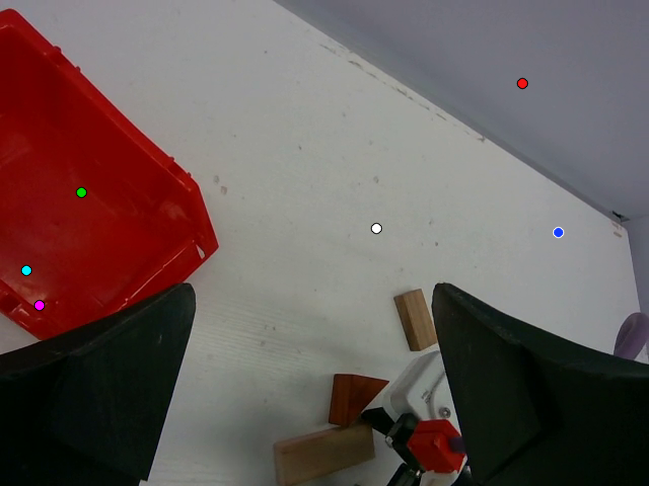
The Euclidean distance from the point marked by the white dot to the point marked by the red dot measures 332 millimetres.
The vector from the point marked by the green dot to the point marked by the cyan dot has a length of 64 millimetres.
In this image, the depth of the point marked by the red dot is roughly 557 millimetres.
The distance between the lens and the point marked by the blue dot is 649 millimetres.
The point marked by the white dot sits 433 millimetres from the camera.
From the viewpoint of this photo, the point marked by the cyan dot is 254 millimetres away.
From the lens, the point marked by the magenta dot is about 253 millimetres away.
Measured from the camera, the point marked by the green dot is 284 millimetres away.
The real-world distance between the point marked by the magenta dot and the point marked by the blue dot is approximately 693 millimetres.
